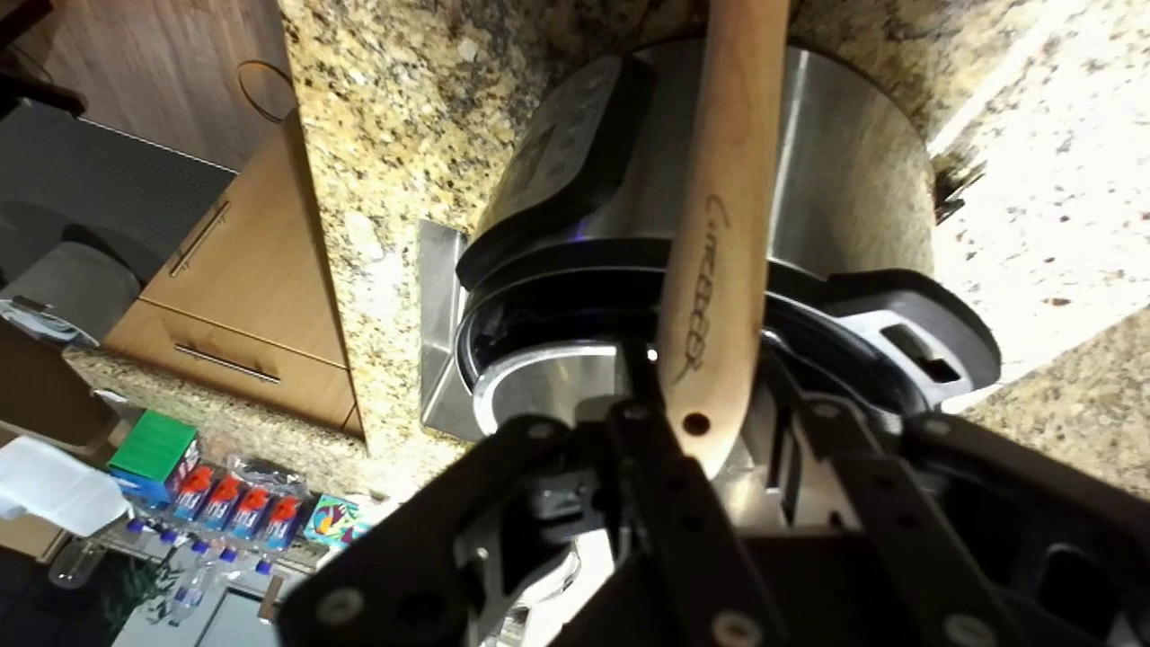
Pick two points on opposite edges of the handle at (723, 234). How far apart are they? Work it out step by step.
Real size ≈ 2.1 cm
Edge pixels: (678, 228), (767, 241)
Size in pixels = √((767 − 678)² + (241 − 228)²) = 90 px
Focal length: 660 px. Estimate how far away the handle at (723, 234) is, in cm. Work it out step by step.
Distance from the camera = focal length × real size ÷ size in pixels = 660 × 2.1 ÷ 90 = 15.4 cm
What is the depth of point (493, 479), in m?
0.11
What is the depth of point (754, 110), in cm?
15.3
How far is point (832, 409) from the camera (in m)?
0.13
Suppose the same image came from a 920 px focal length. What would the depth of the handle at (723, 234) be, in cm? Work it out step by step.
Distance from the camera = focal length × real size ÷ size in pixels = 920 × 2.1 ÷ 90 = 21.5 cm
